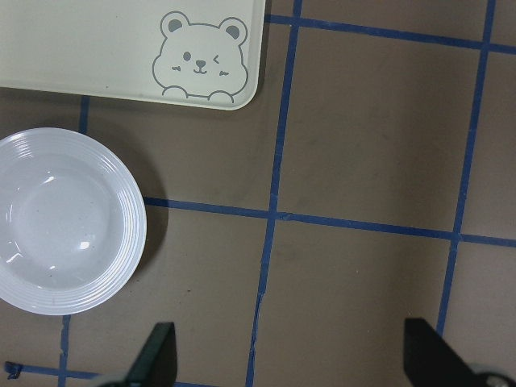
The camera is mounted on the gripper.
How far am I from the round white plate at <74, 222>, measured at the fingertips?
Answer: Distance is 0.391 metres.
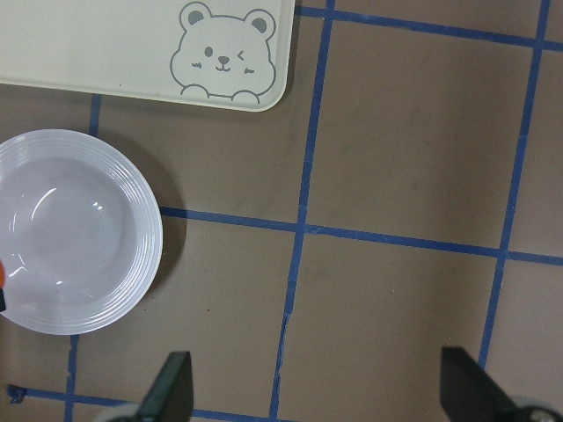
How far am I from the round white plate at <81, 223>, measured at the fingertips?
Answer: Distance is 0.389 metres.
